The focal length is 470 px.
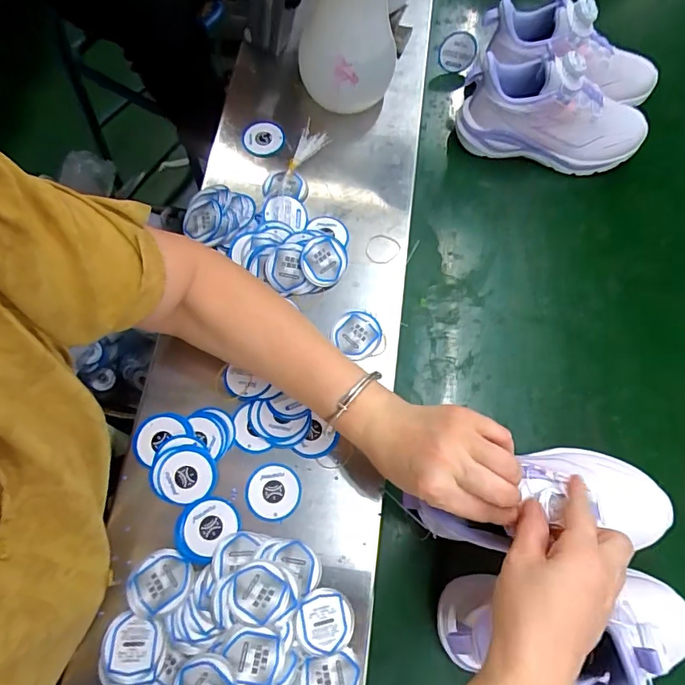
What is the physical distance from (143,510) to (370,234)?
25.66 inches

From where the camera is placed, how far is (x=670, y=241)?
0.548 metres

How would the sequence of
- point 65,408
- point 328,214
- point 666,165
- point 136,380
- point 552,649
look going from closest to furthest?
point 552,649 < point 65,408 < point 328,214 < point 666,165 < point 136,380

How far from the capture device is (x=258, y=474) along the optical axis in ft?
1.372

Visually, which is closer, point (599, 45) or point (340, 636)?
point (340, 636)

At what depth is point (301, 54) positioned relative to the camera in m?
0.512

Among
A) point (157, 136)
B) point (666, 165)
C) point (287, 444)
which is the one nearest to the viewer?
point (287, 444)

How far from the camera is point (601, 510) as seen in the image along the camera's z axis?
0.379 m

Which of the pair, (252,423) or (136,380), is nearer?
(252,423)

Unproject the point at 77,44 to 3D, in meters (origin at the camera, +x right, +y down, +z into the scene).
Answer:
(-0.547, -0.618, 0.965)

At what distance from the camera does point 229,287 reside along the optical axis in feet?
1.216

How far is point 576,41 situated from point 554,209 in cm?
17.6

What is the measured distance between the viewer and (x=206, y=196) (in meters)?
0.486

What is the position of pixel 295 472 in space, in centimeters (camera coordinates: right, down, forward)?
(-4.3, 11.9, 42.4)

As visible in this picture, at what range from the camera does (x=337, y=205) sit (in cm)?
52.1

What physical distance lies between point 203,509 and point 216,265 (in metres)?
0.209

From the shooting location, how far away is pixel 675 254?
54.4cm

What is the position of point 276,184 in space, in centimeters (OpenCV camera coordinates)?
(-7.3, -17.5, 51.7)

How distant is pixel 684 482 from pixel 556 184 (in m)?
0.357

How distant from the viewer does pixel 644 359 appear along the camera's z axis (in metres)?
0.509

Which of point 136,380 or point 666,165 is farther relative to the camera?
point 136,380

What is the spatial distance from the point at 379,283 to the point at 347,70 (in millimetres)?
227

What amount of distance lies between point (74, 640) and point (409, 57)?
2.212 feet
